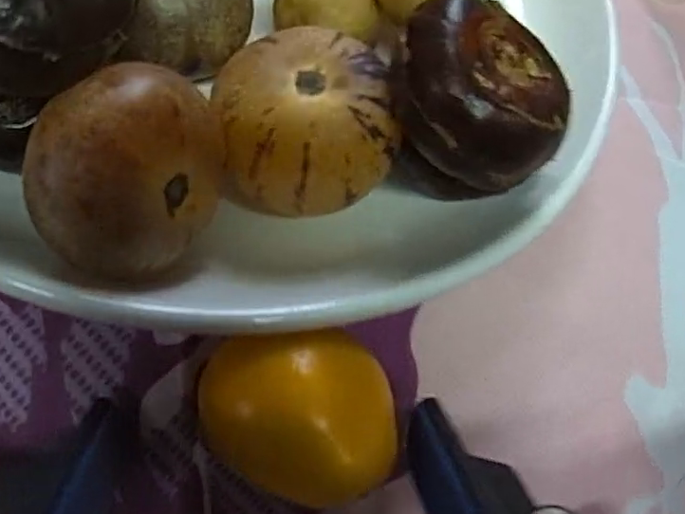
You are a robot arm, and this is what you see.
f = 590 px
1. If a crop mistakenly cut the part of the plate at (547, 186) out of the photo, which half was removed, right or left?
Right
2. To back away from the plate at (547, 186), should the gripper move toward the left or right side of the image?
Left
